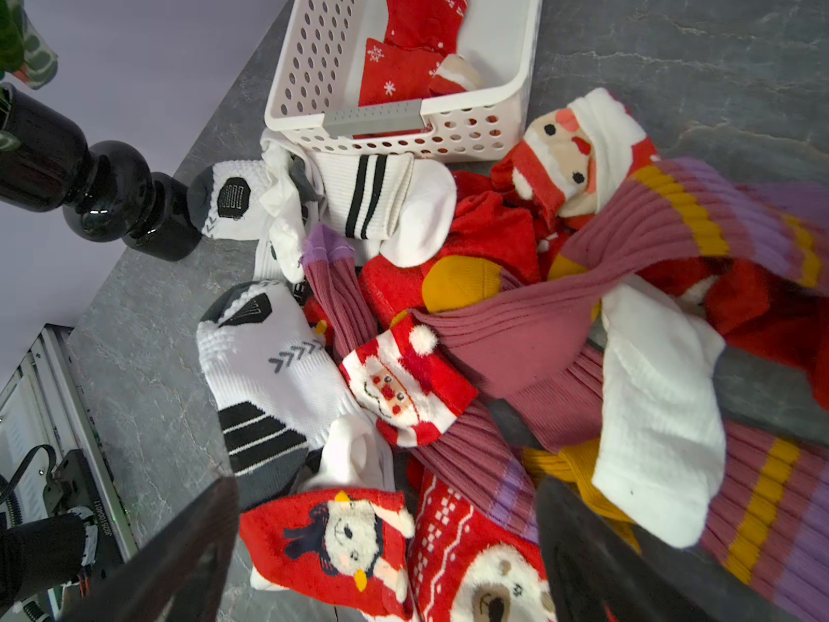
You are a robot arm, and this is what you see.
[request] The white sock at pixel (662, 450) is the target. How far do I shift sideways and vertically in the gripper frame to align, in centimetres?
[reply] It's 14.0 cm to the right and 5.3 cm down in the gripper's frame.
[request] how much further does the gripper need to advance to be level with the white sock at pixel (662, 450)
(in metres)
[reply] Roughly 0.065 m.
